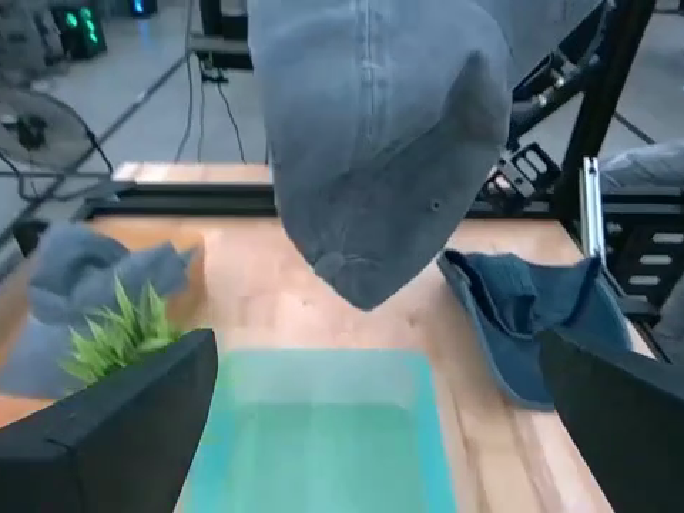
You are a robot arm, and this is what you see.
[request] Quick sanity check: the point at <130, 83> more than 900 centimetres out from the camera?
[reply] no
[request] The point at <64, 197> to the point at <130, 83>, how far? Roughly is fine. Write numbers in words.
[reply] one hundred ninety-five centimetres
[request] Find out if the point at <52, 81> is farther than 720 centimetres from the camera
[reply] no
[request] Report the depth value at the point at <16, 124>. Roughly is fine. Write numbers in words.
[reply] two hundred twenty-seven centimetres
